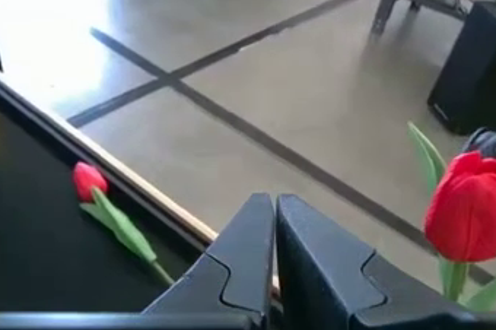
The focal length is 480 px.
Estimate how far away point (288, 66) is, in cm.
245.5
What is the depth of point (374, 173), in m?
1.917
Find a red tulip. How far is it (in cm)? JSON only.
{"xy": [479, 208], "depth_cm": 17.3}
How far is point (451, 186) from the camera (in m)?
0.177
